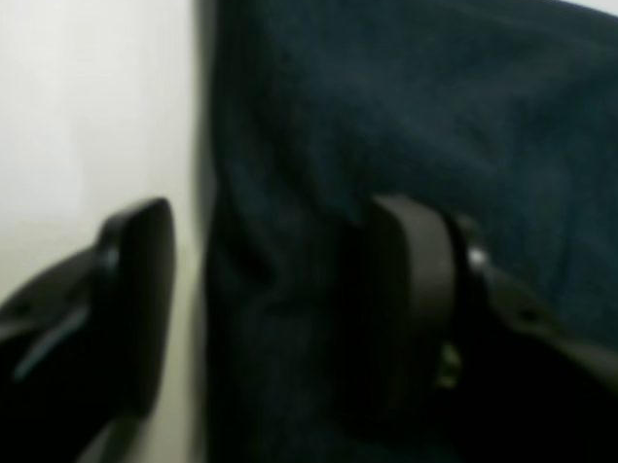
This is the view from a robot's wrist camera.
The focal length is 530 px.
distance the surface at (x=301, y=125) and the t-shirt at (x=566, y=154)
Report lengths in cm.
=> I'd say 8.6 cm.
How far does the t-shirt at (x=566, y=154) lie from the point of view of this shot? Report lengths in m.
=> The t-shirt at (x=566, y=154) sits about 0.159 m away.
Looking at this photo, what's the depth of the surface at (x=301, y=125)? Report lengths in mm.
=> Somewhere near 119 mm.
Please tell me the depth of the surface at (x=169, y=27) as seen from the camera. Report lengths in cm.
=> Somewhere near 12.6 cm.
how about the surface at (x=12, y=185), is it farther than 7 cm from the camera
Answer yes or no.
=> Yes
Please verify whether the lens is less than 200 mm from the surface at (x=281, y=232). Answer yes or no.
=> Yes
